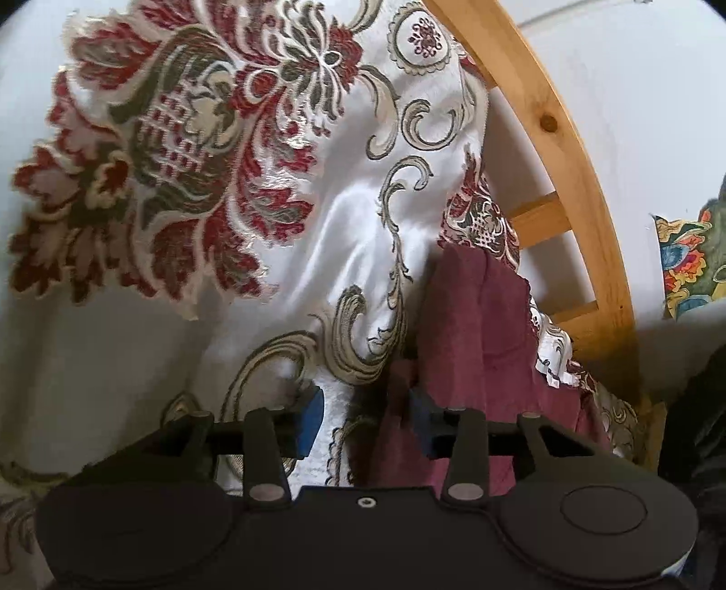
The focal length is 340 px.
Estimate how far from the lens the surface at x=188, y=137 is. Tell me briefly. -> I'd estimate 101 millimeters.
Would you say the surface at x=222, y=145 or the surface at x=358, y=233 is farther from the camera? Tell me briefly. -> That would be the surface at x=358, y=233.
depth from camera for the surface at x=366, y=321
Tell me briefly. -> Approximately 195 millimeters.
Looking at this photo, is the surface at x=441, y=169 or the surface at x=306, y=361 farther from where the picture was taken? Tell me briefly. -> I think the surface at x=441, y=169.
Distance of the surface at x=105, y=348 from the lens? Tell me briefly. -> Somewhere near 90 millimeters.
How far is the surface at x=358, y=233 located from the surface at x=222, y=145? Tell me briefly. -> Somewhere around 102 millimeters.
